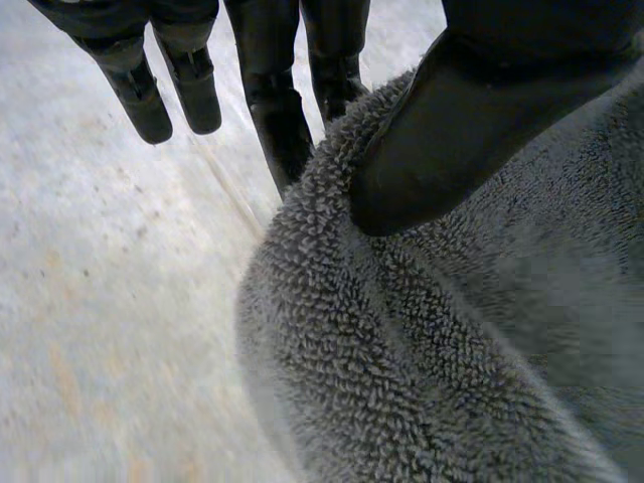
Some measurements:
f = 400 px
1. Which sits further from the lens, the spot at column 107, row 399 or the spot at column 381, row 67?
The spot at column 381, row 67
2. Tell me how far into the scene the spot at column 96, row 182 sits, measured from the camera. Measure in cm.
~70.1 cm
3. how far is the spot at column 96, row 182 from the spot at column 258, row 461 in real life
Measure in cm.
~54.2 cm
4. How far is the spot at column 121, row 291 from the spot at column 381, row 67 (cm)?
~71.2 cm
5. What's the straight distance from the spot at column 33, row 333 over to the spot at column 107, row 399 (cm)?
~15.2 cm
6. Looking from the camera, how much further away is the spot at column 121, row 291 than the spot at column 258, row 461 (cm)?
~8.2 cm
